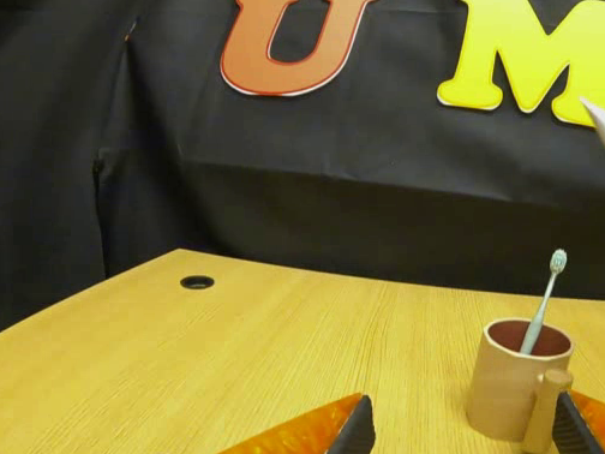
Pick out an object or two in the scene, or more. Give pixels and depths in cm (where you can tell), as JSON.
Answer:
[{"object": "pale blue-green toothbrush", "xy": [543, 300]}, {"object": "light wooden desktop", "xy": [211, 368], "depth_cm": 35.2}, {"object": "tan ceramic cup", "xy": [508, 389], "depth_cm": 22.3}]

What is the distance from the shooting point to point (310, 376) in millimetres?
344

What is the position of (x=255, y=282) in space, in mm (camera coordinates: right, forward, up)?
(-78, 598, -95)

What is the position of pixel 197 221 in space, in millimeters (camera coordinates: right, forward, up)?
(-212, 745, 13)

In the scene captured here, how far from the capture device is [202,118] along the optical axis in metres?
0.693

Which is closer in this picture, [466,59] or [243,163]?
[466,59]

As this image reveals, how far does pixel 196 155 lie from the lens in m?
0.700

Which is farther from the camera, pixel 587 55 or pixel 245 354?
pixel 587 55

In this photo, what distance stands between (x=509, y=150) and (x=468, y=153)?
0.068 m

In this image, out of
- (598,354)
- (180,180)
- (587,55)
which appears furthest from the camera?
(180,180)

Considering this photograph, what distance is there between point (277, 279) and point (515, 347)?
0.414m

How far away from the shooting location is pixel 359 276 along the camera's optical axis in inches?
25.75

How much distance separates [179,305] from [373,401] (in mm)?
306

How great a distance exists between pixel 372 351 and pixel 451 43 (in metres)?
0.566

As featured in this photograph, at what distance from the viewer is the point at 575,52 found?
479 mm

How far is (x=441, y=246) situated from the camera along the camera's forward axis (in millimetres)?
595

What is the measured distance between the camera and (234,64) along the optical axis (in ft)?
2.211

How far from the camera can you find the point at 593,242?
0.504 metres
